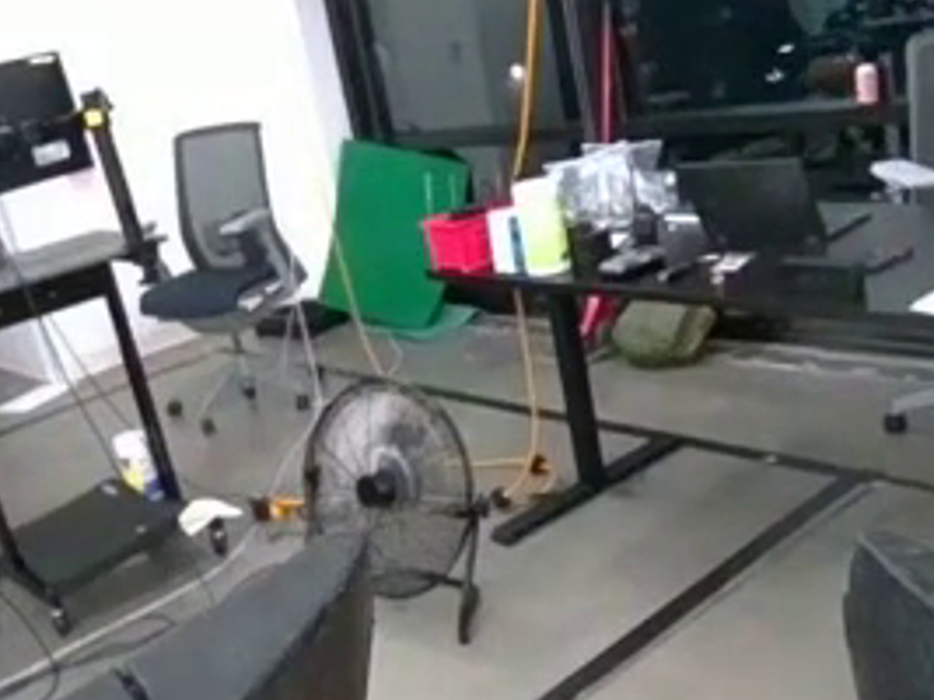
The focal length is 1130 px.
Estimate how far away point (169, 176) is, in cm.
526.5
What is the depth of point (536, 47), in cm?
513.0
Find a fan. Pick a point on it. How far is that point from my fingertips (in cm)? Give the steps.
Where the fingertips would meet: pixel (614, 591), depth ~ 11.0 cm
Fan: pixel (386, 456), depth ~ 307.6 cm
Forward = object depth - fingertip depth = 307.6 - 11.0 = 296.6 cm
Right of the fingertips ~ -34.4 cm
Down from the fingertips ~ 15.3 cm
Distance = sqrt(forward**2 + right**2 + down**2) = sqrt(296.6**2 + (-34.4)**2 + 15.3**2) = 299.0 cm
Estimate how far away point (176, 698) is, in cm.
7.0
